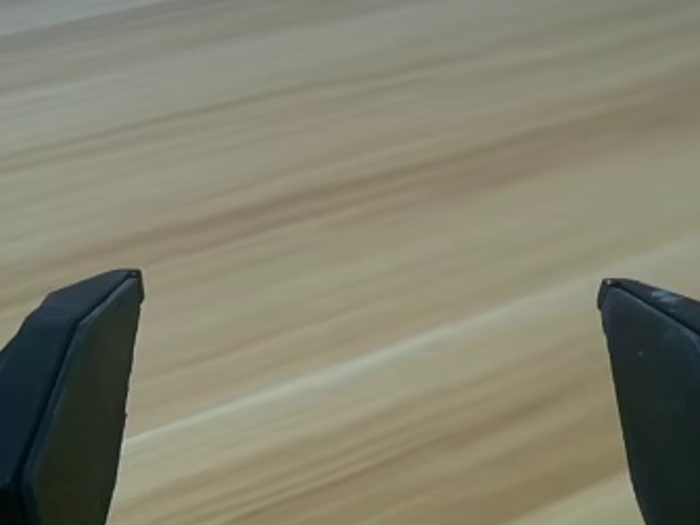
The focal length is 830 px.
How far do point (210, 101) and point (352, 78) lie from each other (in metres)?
0.10

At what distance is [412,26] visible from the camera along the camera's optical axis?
62.5cm

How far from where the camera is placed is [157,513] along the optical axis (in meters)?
0.26

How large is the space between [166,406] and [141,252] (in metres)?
0.11

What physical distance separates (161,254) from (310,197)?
82 millimetres

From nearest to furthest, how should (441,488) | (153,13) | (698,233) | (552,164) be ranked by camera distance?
(441,488)
(698,233)
(552,164)
(153,13)

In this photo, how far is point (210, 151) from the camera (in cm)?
47.4

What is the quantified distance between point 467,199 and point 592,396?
0.471 feet

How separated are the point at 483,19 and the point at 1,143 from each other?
0.36 m

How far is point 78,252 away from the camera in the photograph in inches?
15.43

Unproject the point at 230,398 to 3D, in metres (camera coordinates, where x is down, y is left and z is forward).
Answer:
(0.050, 0.044, 0.304)

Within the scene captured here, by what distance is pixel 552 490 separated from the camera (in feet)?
0.86

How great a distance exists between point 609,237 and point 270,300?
15.6cm

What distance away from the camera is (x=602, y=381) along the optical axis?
302 millimetres

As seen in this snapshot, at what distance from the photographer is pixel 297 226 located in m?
0.40

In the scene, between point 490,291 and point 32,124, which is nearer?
point 490,291

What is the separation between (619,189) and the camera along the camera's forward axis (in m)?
0.41

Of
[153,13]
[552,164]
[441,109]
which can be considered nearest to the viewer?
[552,164]

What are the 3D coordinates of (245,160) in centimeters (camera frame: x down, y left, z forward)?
(-5.7, 5.9, 46.4)

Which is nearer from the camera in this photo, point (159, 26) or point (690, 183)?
point (690, 183)

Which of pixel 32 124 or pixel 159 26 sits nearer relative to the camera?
pixel 32 124

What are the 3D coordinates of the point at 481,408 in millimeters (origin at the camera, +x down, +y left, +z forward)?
(51, -46, 293)

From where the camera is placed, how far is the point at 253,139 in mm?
483
